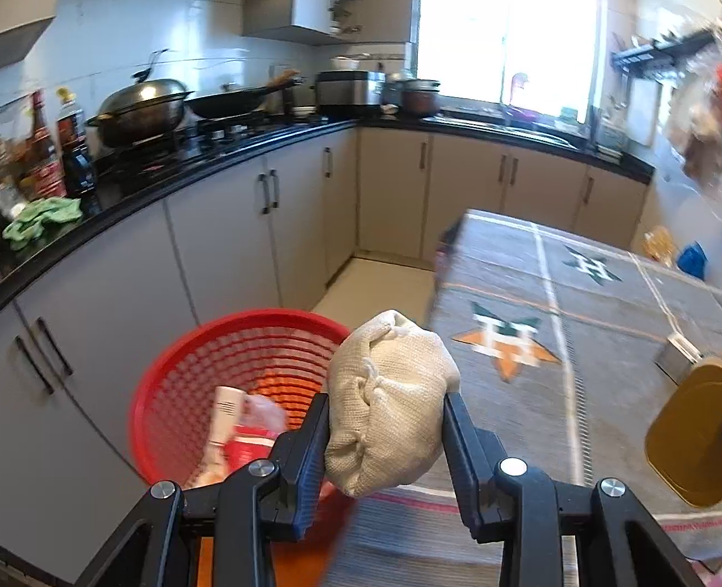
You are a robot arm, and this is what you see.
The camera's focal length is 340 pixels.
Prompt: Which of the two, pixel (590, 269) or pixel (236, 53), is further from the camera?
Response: pixel (236, 53)

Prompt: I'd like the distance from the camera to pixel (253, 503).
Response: 2.5 inches

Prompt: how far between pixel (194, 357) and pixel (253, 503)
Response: 10.5 inches

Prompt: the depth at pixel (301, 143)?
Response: 43.2 inches

